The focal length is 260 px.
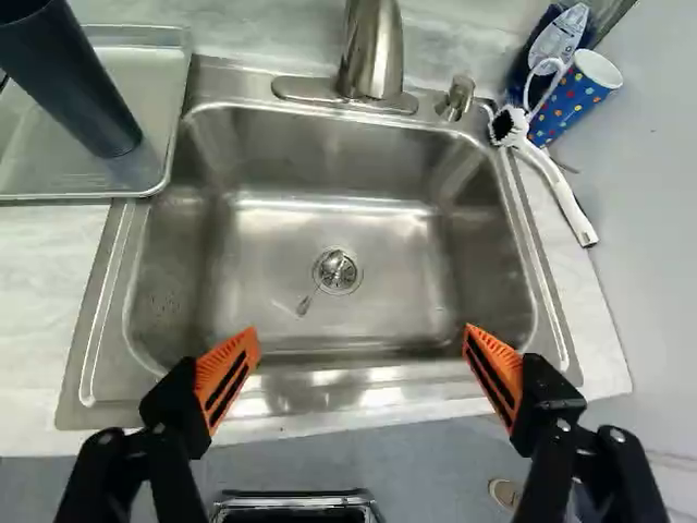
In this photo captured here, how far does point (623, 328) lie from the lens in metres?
0.408

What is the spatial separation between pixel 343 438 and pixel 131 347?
3.224 feet

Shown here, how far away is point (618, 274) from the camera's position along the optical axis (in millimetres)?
416

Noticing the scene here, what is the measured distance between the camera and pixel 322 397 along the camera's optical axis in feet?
0.985

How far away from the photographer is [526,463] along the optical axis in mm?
1158

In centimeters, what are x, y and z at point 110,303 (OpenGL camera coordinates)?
(-28.0, -3.4, -29.0)

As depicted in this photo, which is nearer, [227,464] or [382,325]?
[382,325]

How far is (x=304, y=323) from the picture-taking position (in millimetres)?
523

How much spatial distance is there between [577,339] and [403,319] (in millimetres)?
289

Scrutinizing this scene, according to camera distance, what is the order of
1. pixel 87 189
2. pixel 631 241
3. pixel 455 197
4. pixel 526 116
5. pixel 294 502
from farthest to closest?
pixel 294 502 > pixel 455 197 > pixel 526 116 > pixel 631 241 > pixel 87 189

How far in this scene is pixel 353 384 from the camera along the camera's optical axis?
31.0 cm

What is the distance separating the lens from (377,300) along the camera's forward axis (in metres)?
0.570

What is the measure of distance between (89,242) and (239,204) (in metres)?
0.281

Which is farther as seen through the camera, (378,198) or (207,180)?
(378,198)

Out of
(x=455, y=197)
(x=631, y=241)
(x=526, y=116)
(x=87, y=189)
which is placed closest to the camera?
(x=87, y=189)

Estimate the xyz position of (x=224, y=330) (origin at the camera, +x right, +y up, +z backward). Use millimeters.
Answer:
(-248, -107, -484)

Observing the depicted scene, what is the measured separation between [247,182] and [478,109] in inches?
19.41

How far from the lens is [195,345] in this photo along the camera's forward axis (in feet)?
1.362

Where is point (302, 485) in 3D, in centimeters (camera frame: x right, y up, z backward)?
(-21.0, -79.3, -96.8)

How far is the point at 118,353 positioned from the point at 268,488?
38.15 inches

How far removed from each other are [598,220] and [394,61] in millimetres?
450

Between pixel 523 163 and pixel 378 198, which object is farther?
pixel 378 198

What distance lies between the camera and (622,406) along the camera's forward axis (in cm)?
40.3
